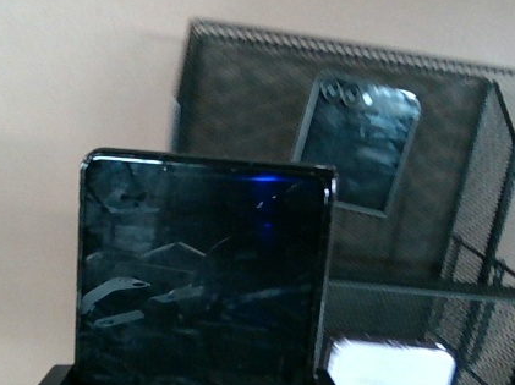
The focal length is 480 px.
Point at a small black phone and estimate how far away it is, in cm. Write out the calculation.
Pixel: (204, 251)
Opposite edges: (77, 326), (318, 335)
Apparent size = sqrt((318 - 77)^2 + (335 - 326)^2) = 241 px
True size: about 6.9 cm
Depth = focal length * true size / apparent size = 480 * 6.9 / 241 = 13.7 cm
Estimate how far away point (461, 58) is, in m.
0.38
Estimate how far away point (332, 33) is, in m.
0.37
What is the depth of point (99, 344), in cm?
13.6
